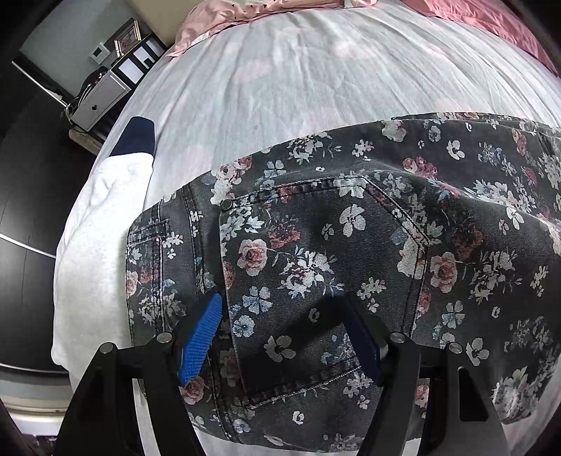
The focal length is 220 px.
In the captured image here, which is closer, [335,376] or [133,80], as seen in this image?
[335,376]

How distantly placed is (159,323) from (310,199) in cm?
13.3

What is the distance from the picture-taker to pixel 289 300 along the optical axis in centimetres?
11.2

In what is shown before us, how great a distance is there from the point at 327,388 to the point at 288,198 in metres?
0.11

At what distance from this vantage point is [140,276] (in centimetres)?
14.1

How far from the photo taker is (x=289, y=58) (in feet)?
0.76

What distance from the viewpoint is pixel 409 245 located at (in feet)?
0.34

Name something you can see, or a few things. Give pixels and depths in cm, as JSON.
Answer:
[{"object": "navy cuff", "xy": [136, 136], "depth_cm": 22.5}]

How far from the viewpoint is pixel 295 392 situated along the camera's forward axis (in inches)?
3.82

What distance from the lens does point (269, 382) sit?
0.10 meters

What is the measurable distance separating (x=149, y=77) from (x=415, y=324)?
85.0 cm

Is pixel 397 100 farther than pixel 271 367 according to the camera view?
Yes

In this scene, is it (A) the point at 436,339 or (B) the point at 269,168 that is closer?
(A) the point at 436,339

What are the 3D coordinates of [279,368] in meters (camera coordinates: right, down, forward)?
(0.000, 0.072, 0.103)

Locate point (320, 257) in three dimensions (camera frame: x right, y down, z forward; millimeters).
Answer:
(22, 12, 117)

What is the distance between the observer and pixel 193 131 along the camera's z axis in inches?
9.25

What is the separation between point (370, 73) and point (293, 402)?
31.2 centimetres

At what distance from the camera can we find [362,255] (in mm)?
110
